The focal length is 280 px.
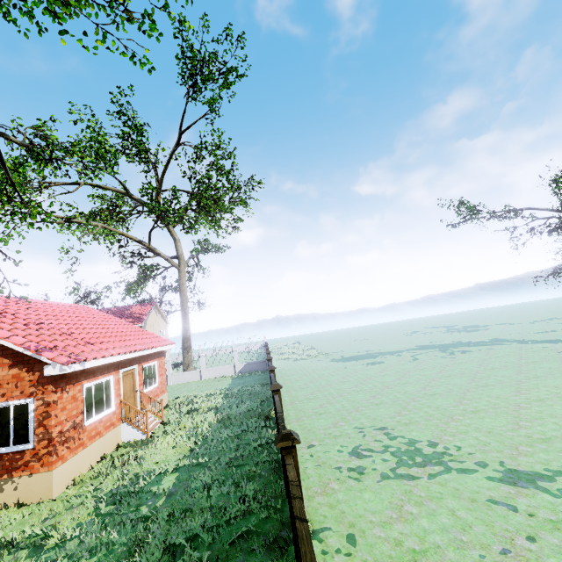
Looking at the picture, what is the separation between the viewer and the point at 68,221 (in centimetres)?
2409

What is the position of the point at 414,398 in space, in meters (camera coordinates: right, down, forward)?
(5.94, 5.20, 12.46)

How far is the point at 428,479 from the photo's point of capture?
21.7 ft

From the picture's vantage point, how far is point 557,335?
24.7 m

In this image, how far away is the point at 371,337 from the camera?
153 feet

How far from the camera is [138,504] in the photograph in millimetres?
7234

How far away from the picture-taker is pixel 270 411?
1270 centimetres

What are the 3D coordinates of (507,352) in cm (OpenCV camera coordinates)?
(1553, 489, 1922)

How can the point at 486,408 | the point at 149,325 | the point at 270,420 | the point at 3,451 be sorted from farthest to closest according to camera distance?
the point at 149,325
the point at 270,420
the point at 486,408
the point at 3,451

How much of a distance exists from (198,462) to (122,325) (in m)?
10.9

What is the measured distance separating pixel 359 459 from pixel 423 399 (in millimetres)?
5722

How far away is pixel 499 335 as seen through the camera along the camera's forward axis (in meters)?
29.5

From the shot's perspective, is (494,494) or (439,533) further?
(494,494)

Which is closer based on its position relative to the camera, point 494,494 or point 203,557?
point 203,557

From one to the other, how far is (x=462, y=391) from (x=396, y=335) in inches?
1359

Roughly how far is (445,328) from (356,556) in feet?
152

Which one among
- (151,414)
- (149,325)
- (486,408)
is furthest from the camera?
(149,325)

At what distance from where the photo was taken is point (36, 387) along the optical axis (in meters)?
8.49

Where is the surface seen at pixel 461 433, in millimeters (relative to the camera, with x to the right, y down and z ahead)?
(5524, 4664, 8602)

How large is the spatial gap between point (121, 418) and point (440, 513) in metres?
12.1

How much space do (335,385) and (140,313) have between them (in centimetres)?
3086

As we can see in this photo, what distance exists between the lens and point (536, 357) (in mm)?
16609

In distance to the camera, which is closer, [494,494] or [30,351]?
[494,494]
